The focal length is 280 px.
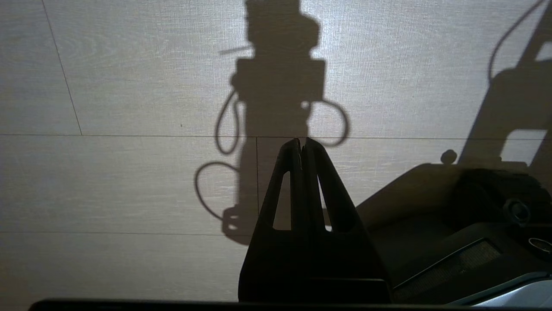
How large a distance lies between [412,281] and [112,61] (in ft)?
1.62

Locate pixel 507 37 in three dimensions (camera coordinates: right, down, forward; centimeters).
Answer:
(32.1, -16.9, 38.8)

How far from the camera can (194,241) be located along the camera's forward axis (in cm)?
53.7

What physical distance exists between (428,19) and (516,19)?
0.12m

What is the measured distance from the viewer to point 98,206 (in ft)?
1.67

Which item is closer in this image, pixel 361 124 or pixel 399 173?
pixel 361 124

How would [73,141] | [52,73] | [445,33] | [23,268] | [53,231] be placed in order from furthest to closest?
[23,268]
[53,231]
[73,141]
[52,73]
[445,33]

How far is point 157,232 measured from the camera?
530mm

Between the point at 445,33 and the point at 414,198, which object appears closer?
the point at 445,33

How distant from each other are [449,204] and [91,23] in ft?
2.08

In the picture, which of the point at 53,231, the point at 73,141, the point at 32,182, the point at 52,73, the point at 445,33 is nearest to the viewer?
the point at 445,33

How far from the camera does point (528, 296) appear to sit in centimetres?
24.6

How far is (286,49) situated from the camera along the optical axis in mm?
399

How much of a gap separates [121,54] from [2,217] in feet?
1.36

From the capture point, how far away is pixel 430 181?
0.48 meters

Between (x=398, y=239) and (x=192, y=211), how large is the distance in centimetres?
35.4

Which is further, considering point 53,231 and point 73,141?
point 53,231

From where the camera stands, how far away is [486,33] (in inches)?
15.19

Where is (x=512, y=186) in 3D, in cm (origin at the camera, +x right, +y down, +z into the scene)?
(32.0, 3.7, 37.7)

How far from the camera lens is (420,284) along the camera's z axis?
30.7 centimetres

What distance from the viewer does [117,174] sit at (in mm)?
481

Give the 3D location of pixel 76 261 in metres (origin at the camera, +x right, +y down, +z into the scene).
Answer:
(-0.411, 0.208, 0.565)

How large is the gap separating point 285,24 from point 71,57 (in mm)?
315
